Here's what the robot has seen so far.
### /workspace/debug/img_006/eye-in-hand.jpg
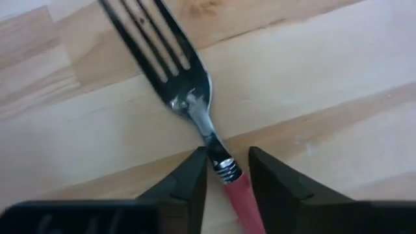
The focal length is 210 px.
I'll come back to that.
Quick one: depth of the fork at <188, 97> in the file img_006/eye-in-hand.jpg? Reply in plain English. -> Looks like 9.8 centimetres.
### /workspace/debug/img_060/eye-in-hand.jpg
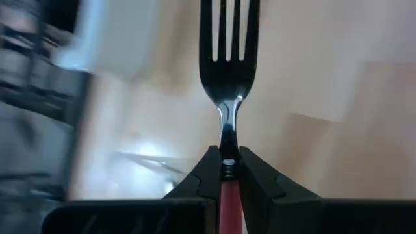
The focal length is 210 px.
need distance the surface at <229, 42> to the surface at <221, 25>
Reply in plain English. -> About 0.8 centimetres, straight-line.
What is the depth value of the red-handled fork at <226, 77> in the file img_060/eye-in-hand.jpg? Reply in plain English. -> 9.9 centimetres from the camera.
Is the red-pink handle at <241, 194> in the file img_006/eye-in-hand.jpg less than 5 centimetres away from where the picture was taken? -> No.
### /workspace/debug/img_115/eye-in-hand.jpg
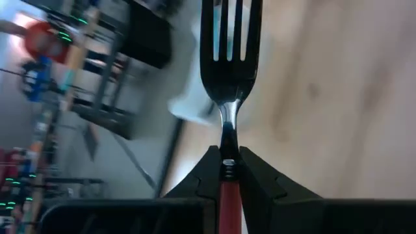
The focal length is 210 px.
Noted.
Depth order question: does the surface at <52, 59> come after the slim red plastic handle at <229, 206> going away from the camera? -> Yes.
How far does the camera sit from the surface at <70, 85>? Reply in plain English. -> Around 240.6 centimetres.
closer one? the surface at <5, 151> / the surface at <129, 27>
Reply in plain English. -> I'd say the surface at <129, 27>.
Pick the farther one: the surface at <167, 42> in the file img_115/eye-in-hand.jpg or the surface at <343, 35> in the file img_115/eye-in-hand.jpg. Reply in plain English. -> That's the surface at <167, 42> in the file img_115/eye-in-hand.jpg.
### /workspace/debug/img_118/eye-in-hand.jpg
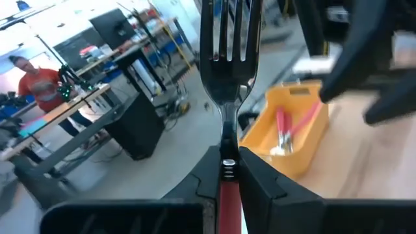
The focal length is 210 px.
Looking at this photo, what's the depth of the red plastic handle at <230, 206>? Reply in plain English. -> 8.9 centimetres.
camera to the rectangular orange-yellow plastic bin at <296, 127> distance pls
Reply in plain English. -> About 45.3 centimetres from the camera.
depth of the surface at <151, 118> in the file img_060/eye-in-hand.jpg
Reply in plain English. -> Roughly 27.9 centimetres from the viewpoint.
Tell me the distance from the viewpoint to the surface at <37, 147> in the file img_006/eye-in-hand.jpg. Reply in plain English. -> It's about 11.1 centimetres away.
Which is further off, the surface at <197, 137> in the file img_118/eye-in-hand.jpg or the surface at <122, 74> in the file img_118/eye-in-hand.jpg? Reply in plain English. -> The surface at <122, 74> in the file img_118/eye-in-hand.jpg is more distant.
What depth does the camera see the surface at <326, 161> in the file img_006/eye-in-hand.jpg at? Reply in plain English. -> I'd estimate 11.4 centimetres.
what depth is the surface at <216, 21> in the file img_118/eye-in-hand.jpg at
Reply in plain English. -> I'd estimate 9.5 centimetres.
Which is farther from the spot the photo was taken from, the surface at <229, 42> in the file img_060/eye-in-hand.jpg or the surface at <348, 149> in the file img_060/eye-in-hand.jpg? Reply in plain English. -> Farther: the surface at <348, 149> in the file img_060/eye-in-hand.jpg
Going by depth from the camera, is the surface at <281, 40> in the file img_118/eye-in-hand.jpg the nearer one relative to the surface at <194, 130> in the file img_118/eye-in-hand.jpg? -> No.
